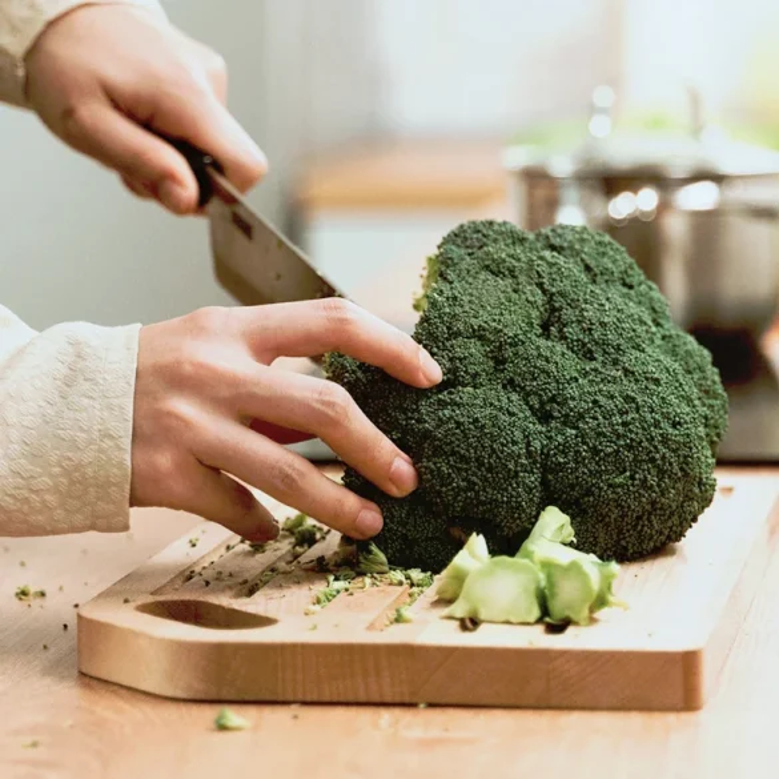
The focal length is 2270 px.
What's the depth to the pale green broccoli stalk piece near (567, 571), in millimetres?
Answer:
923 millimetres
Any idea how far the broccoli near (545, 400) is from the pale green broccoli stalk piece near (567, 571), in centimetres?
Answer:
12.2 centimetres
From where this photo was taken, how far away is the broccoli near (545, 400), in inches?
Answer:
40.3 inches
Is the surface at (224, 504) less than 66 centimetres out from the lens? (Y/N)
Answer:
N
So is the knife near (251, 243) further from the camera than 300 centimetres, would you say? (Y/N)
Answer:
N
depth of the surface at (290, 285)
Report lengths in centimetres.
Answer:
113.5 centimetres
